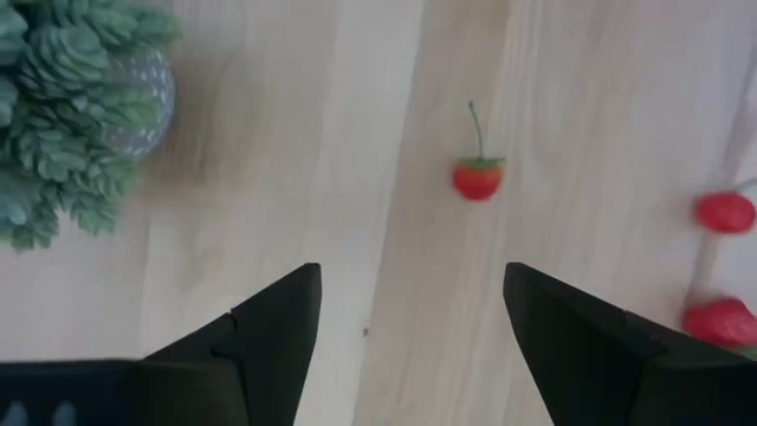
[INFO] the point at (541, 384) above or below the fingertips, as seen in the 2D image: below
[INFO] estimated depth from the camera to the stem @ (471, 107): 22.0 cm
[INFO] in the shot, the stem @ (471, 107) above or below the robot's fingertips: above
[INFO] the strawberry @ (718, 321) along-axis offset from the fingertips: 8.2 cm
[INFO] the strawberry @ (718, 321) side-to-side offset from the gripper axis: 17.6 cm right
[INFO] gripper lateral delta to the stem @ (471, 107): 4.1 cm right
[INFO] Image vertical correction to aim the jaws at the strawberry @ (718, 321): down
